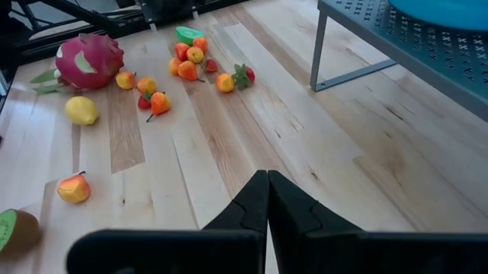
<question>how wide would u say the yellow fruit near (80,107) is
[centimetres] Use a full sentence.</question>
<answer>The real width of the yellow fruit near (80,107) is roughly 4.9 cm.</answer>
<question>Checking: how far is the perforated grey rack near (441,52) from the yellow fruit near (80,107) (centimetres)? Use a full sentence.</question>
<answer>Between the perforated grey rack near (441,52) and the yellow fruit near (80,107), the distance is 45.0 cm.</answer>
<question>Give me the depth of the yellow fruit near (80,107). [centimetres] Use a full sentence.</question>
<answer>In this image, the depth of the yellow fruit near (80,107) is roughly 37.4 cm.</answer>
